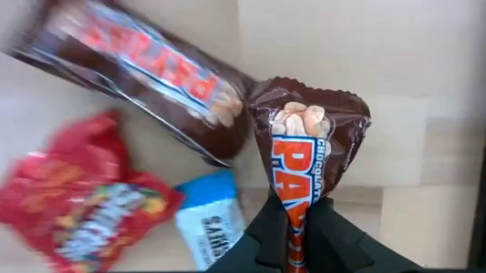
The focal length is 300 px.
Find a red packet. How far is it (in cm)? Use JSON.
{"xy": [80, 206], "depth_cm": 13.4}
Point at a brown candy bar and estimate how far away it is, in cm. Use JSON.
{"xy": [88, 41], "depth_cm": 11.5}
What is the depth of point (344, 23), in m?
0.131
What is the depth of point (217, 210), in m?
0.137
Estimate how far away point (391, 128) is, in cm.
14.0
